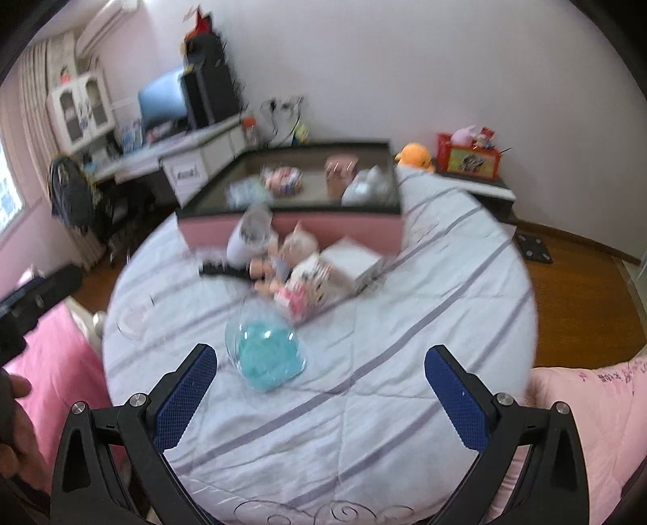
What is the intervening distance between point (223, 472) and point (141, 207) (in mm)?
1915

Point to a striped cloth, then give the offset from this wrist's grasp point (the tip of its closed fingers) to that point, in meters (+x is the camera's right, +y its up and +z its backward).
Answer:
[364,384], offset (0.033, -0.043, -0.041)

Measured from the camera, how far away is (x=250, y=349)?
20.2cm

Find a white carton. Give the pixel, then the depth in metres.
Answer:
[352,263], 0.234 metres

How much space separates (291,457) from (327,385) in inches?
2.42

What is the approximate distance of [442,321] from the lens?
0.642ft

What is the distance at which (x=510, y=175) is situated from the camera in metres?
1.107

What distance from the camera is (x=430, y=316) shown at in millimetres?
201

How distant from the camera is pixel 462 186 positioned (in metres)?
0.960

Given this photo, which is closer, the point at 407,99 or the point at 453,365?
the point at 453,365

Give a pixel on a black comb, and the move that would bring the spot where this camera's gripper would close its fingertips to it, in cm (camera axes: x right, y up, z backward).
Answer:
(223, 271), offset (-10.8, 4.2, -13.7)

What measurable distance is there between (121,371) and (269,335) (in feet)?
0.578

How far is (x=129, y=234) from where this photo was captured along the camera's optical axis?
1565 mm

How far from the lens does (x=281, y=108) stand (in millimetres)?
1213

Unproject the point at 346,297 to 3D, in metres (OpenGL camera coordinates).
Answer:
(0.026, -0.019, -0.230)

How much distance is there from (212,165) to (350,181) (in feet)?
3.392

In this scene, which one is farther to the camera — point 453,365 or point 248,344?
point 248,344

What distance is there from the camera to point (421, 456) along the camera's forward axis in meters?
0.124

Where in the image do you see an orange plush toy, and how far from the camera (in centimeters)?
[415, 158], 100.3 centimeters

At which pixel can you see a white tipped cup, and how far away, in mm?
(249, 238), 241 mm

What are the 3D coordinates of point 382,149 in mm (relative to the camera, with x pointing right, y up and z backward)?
(112, 225, -390)

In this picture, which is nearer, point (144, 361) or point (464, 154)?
point (144, 361)
